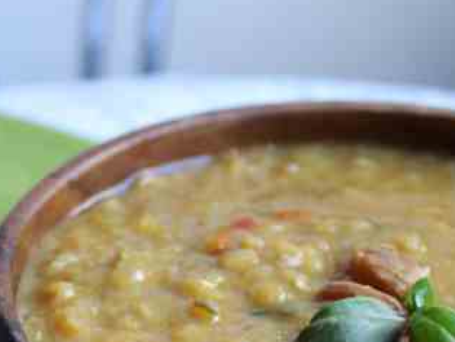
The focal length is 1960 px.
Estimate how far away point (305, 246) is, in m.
0.409
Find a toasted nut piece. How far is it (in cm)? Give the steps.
Pixel: (356, 290)
Edge pixels: (323, 288), (403, 307)
Size in the image = sqrt((403 - 323)^2 + (307 - 288)^2) = 82 px
Real size ≈ 1.6 cm
Depth = focal length * real size / size in the image = 1960 * 1.6 / 82 = 38.2 cm
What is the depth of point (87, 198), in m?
0.431
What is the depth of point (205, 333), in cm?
37.3
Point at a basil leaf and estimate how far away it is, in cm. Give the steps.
Pixel: (353, 328)
Edge pixels: (297, 336), (404, 322)
Size in the image = sqrt((404 - 297)^2 + (336 - 322)^2) = 108 px
Real size ≈ 2.0 cm
Depth = focal length * real size / size in the image = 1960 * 2.0 / 108 = 36.3 cm
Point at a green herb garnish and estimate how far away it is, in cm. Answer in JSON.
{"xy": [390, 326], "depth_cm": 36.7}
